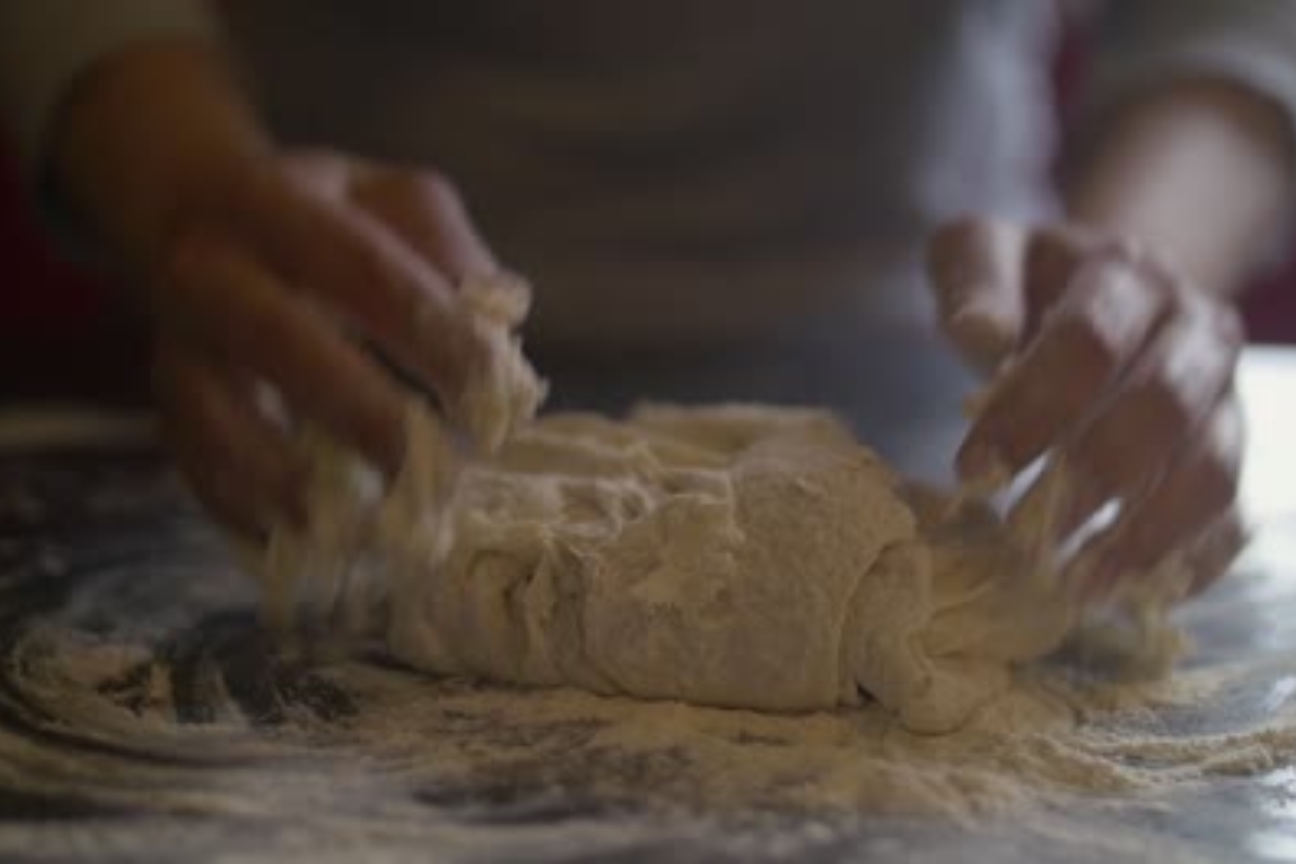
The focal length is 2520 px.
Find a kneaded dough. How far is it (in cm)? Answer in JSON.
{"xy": [666, 558], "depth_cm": 81.0}
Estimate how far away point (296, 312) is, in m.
0.87
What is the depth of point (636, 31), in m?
1.20
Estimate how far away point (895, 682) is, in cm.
78.8
